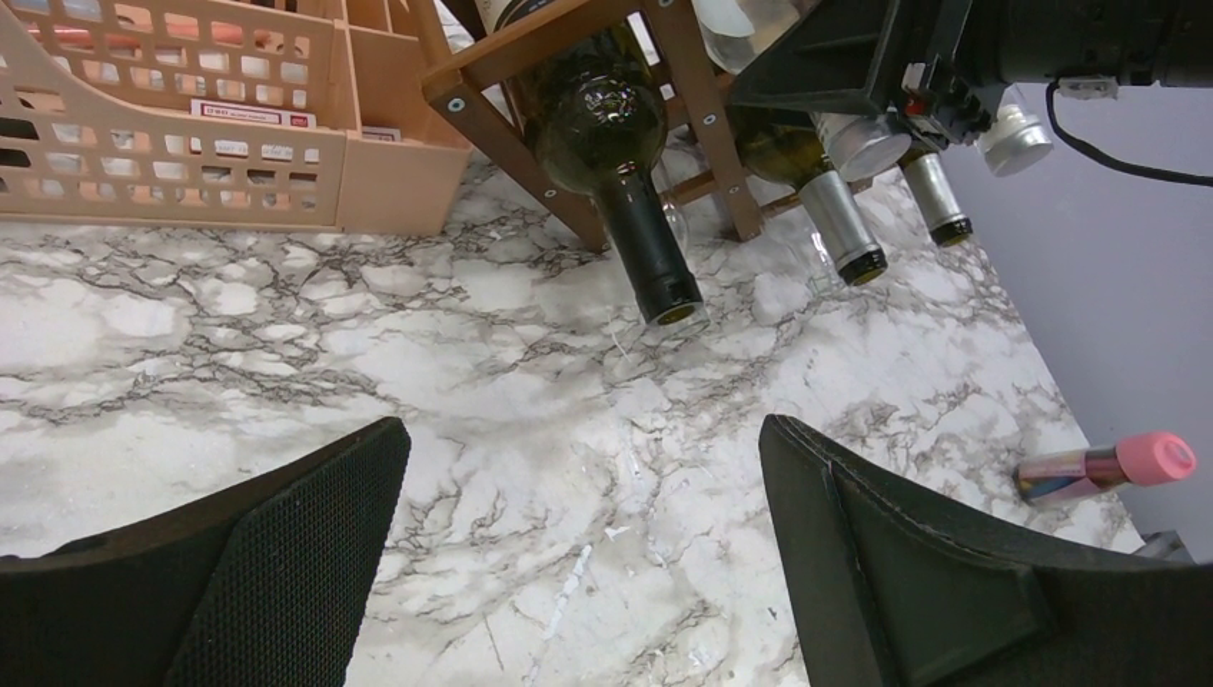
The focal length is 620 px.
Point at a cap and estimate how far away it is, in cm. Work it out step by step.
Position in the image: (1156, 457)
Edges: (1151, 432), (1161, 483)
Span in the image = √((1161 − 1151)² + (483 − 432)²) = 52 px
Physical span ≈ 4.1 cm
Distance = focal length × physical span ÷ span in the image = 620 × 4.1 ÷ 52 = 48.9 cm
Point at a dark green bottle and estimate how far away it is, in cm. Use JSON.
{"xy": [587, 100], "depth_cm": 29.4}
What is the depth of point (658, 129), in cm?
31.0
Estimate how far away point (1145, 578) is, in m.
0.04
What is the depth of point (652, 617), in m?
0.39
